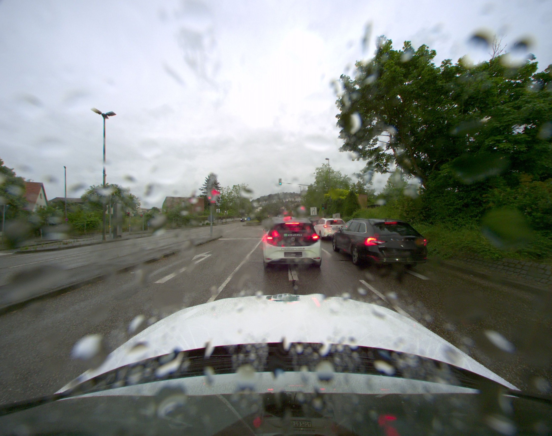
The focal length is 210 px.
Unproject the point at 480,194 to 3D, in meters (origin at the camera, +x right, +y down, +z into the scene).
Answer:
(7.89, -0.85, 8.13)

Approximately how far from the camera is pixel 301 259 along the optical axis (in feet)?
19.0

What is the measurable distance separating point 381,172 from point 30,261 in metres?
19.3

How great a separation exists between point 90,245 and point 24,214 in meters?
31.7

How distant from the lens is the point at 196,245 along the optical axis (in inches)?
442

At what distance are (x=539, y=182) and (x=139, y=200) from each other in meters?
89.1

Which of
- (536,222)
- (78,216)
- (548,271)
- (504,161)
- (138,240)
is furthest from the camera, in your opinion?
(78,216)

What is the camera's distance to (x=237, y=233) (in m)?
19.6

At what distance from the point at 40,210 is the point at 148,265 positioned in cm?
4682

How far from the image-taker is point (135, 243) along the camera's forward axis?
1370cm

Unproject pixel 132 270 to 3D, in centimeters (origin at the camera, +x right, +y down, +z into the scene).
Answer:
(-445, 159, 623)

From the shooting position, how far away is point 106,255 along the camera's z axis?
9.41m

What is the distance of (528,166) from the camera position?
7.29m

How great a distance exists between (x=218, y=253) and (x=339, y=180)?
169ft

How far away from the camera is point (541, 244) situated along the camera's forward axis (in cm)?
560

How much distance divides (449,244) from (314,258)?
509cm

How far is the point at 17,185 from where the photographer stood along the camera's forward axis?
28.6 meters

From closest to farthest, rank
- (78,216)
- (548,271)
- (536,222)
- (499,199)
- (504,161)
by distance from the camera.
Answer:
1. (548,271)
2. (536,222)
3. (499,199)
4. (504,161)
5. (78,216)

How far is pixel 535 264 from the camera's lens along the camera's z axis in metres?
4.78

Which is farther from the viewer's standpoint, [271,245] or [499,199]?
[499,199]

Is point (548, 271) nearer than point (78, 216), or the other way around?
point (548, 271)

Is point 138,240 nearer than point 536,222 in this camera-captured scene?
No

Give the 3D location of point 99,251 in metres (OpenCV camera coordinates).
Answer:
(-9.28, 1.77, 10.62)
